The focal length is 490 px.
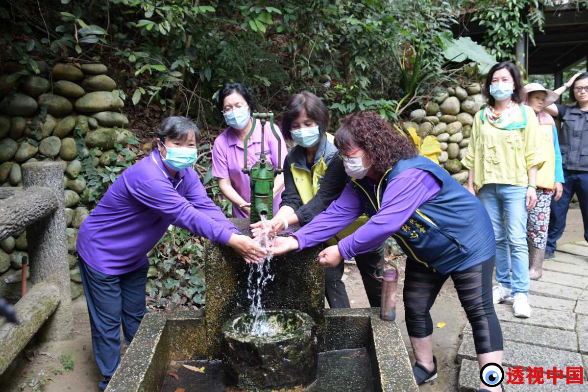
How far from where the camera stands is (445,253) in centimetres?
229

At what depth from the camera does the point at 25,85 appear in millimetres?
4320

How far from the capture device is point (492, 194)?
3666 millimetres

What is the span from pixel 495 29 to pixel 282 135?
5277 mm

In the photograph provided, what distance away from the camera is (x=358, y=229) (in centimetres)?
217

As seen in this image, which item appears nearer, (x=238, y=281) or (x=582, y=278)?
(x=238, y=281)

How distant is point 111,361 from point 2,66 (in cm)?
287

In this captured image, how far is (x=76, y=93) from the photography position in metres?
4.58

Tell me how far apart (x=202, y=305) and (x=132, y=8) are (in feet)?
10.9

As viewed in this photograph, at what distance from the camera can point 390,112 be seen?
5816mm

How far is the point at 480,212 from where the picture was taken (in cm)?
236

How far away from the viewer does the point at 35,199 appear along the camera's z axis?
314 cm

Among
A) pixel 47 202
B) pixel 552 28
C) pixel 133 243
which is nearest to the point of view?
pixel 133 243

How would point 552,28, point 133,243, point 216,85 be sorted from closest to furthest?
point 133,243
point 216,85
point 552,28

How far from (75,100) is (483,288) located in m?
4.02

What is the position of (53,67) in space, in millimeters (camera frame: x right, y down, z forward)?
(-2228, -1190, 4500)

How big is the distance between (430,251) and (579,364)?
1423mm

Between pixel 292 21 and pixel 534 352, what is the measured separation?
4.18m

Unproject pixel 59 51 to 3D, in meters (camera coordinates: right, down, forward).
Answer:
(-2.22, -1.37, 4.60)

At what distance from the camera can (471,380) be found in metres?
2.74

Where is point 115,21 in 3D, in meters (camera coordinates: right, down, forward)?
(-1.94, -1.89, 5.28)

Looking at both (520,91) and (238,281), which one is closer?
(238,281)
